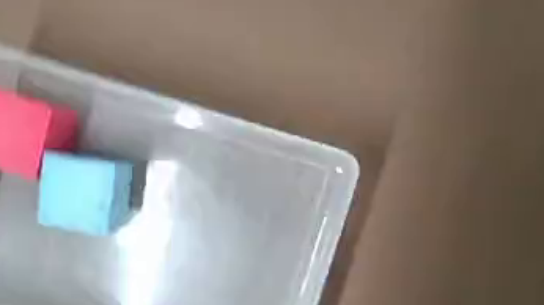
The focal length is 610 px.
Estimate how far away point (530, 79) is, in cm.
54.1
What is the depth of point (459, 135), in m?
0.550
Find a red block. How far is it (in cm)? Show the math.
Location: (13, 126)
Opposite edges: (10, 172), (32, 100)
Size in the image = sqrt((32 - 10)**2 + (172 - 100)**2) = 75 px
Actual size ~ 6.2 cm
Depth = focal length * actual size / size in the image = 610 * 6.2 / 75 = 50.4 cm
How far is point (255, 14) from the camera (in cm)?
53.9
